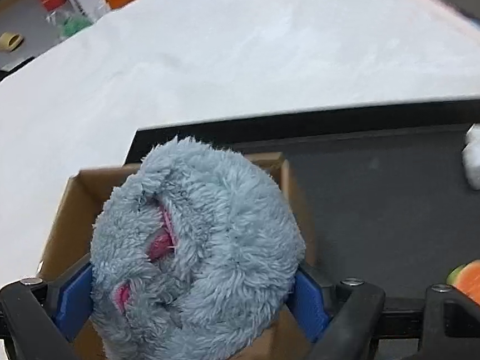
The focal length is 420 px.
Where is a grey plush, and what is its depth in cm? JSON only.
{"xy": [176, 310], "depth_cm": 10.8}
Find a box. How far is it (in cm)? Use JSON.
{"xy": [281, 345], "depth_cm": 17.0}
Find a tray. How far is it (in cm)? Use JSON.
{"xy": [399, 217], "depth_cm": 29.1}
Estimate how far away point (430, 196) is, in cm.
29.0
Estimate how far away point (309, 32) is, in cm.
47.6
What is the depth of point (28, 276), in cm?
39.5
